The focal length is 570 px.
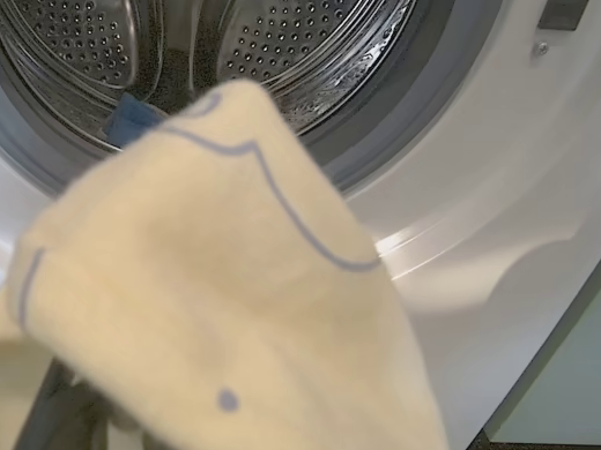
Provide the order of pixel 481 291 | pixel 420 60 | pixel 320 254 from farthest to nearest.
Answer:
1. pixel 481 291
2. pixel 420 60
3. pixel 320 254

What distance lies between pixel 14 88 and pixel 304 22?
0.406 m

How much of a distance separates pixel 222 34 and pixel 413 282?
410 millimetres

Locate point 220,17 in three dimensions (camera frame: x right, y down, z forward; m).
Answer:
(-0.096, -0.254, 0.697)

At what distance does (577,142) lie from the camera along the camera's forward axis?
0.397m

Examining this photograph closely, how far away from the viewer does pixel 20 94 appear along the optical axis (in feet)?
1.155

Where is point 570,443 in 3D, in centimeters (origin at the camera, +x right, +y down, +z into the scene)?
(25.4, 21.3, 63.2)

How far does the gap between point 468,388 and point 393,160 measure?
0.246m

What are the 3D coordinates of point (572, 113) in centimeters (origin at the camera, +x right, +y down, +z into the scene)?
(15.5, -6.6, 39.0)

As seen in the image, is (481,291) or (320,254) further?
(481,291)

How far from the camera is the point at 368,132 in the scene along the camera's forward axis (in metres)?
0.395

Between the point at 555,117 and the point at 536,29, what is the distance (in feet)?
0.190

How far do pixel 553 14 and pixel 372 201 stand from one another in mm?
148

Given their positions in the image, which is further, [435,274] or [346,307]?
[435,274]

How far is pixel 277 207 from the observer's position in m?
0.081

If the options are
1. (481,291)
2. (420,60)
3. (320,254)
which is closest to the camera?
(320,254)

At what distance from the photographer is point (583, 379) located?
1.836 feet

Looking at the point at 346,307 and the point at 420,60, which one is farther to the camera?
the point at 420,60

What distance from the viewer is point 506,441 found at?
61.2cm

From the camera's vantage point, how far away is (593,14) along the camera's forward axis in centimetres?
36.3

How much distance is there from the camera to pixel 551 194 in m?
0.419

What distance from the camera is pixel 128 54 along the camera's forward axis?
0.701m

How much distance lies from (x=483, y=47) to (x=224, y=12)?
0.407 metres
